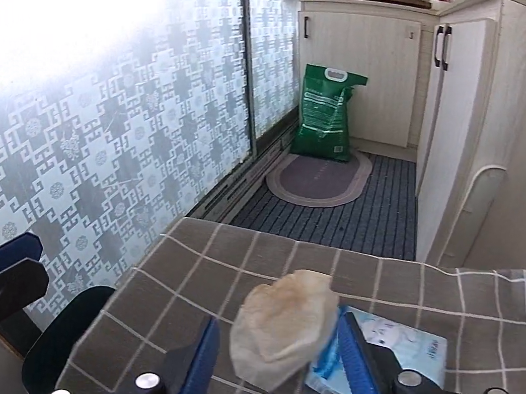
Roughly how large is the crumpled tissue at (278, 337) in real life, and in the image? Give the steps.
Real size ≈ 7.8 cm
Opposite edges: (255, 386), (310, 270)
Apparent size = √((310 - 255)² + (386 - 270)²) = 128 px
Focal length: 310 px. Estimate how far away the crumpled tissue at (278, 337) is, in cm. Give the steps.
Depth = focal length · real size / apparent size = 310 · 7.8 / 128 = 18.9 cm
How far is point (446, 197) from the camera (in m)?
0.53
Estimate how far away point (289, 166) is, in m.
1.26
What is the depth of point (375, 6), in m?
0.94
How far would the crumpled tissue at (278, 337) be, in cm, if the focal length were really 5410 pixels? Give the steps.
Depth = focal length · real size / apparent size = 5410 · 7.8 / 128 = 329.7 cm
